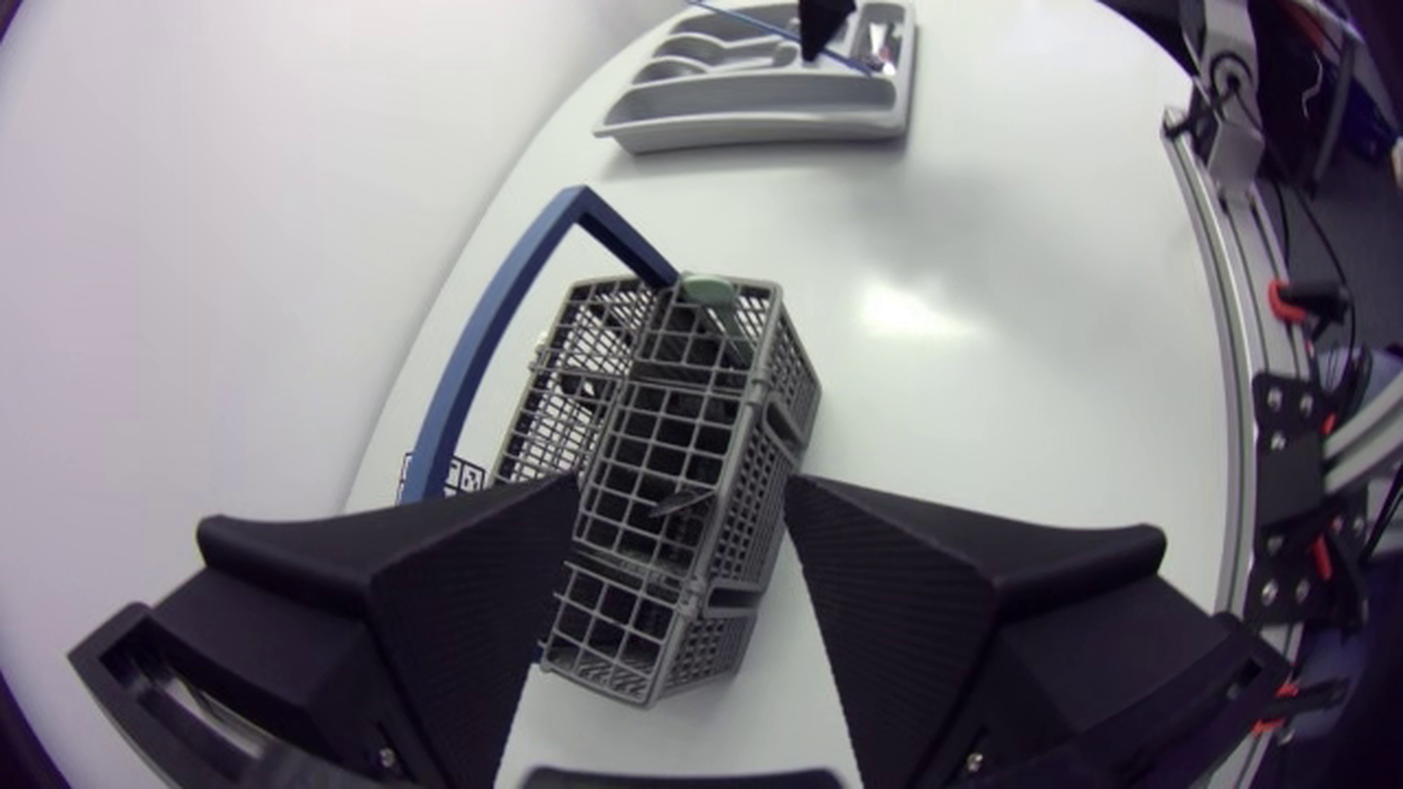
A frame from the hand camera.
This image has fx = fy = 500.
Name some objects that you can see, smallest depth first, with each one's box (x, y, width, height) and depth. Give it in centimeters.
gray plastic cutlery basket: [493, 278, 327, 428]; 24.8 cm
gray cutlery tray: [594, 0, 322, 153]; 50.8 cm

